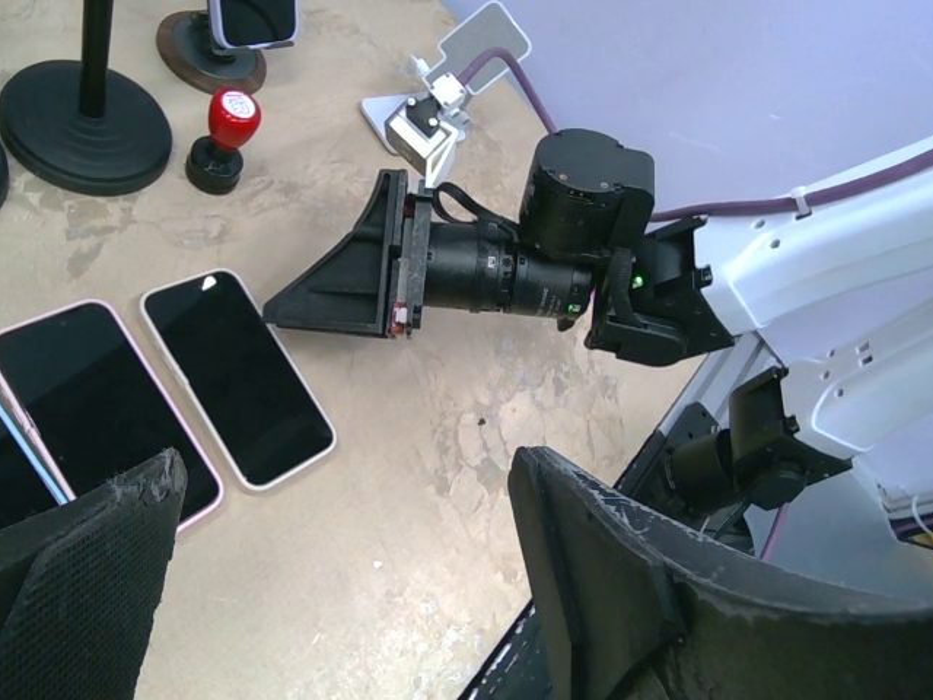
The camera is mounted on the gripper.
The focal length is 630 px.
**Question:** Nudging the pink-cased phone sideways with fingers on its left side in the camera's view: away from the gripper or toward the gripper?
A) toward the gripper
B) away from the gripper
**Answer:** A)

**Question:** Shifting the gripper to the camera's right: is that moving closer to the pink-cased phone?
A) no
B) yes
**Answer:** A)

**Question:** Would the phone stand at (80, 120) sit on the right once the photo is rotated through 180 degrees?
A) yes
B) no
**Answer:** A)

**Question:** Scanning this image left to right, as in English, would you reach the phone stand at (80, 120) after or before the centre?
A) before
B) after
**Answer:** A)

